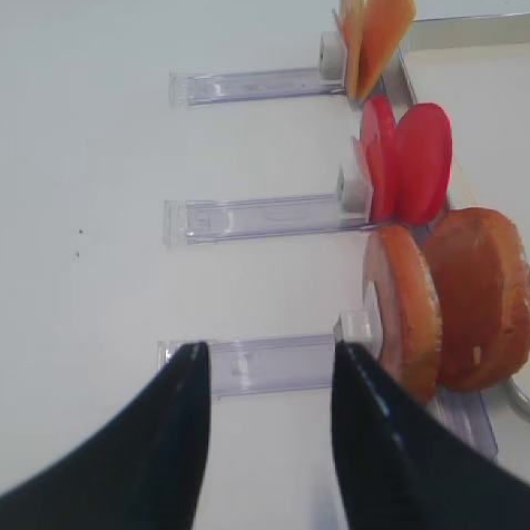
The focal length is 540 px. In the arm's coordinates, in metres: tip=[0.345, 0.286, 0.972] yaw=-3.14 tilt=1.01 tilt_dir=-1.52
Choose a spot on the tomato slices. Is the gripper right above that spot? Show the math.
Tomato slices: at (409, 160)
Where the gripper would land: (295, 521)
Gap right in the picture ≈ 0.082 m
Gap up in the picture ≈ 0.198 m
Picture right, in the arm's axes = (cos(yaw), sin(yaw)) = (cos(-3.14), sin(-3.14)) = (-1.000, -0.002)
Picture up, in the arm's axes = (-sin(yaw), cos(yaw)) = (0.002, -1.000)
Move = gap right * picture right + gap up * picture up = 0.082 * (-1.000, -0.002) + 0.198 * (0.002, -1.000) = (-0.082, -0.198) m
Target = tip + move = (0.345, 0.286) + (-0.082, -0.198) = (0.263, 0.088) m
Length of the move = sqrt((-0.082)^2 + (-0.198)^2) = 0.214 m
Lined up (within 0.02 m)? 0.214 >= 0.02, so no
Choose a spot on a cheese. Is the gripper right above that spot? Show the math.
Cheese: at (376, 35)
Where the gripper would land: (295, 521)
Gap right in the picture ≈ 0.077 m
Gap up in the picture ≈ 0.327 m
Picture right, in the arm's axes = (cos(yaw), sin(yaw)) = (cos(-3.14), sin(-3.14)) = (-1.000, -0.002)
Picture up, in the arm's axes = (-sin(yaw), cos(yaw)) = (0.002, -1.000)
Move = gap right * picture right + gap up * picture up = 0.077 * (-1.000, -0.002) + 0.327 * (0.002, -1.000) = (-0.076, -0.327) m
Target = tip + move = (0.345, 0.286) + (-0.076, -0.327) = (0.269, -0.041) m
Length of the move = sqrt((-0.076)^2 + (-0.327)^2) = 0.336 m
Lined up (within 0.02 m)? 0.336 >= 0.02, so no
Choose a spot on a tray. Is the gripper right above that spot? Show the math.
Tray: at (511, 117)
Where the gripper would land: (295, 521)
Gap right in the picture ≈ 0.185 m
Gap up in the picture ≈ 0.292 m
Picture right, in the arm's axes = (cos(yaw), sin(yaw)) = (cos(-3.14), sin(-3.14)) = (-1.000, -0.002)
Picture up, in the arm's axes = (-sin(yaw), cos(yaw)) = (0.002, -1.000)
Move = gap right * picture right + gap up * picture up = 0.185 * (-1.000, -0.002) + 0.292 * (0.002, -1.000) = (-0.184, -0.292) m
Target = tip + move = (0.345, 0.286) + (-0.184, -0.292) = (0.161, -0.006) m
Length of the move = sqrt((-0.184)^2 + (-0.292)^2) = 0.345 m
Lined up (within 0.02 m)? 0.345 >= 0.02, so no
